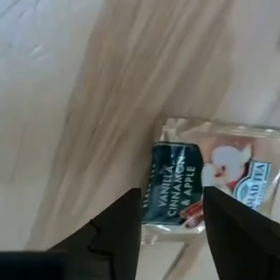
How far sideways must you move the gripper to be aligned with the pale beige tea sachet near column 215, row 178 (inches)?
0.9 inches right.

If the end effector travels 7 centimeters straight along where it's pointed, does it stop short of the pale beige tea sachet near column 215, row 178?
No.

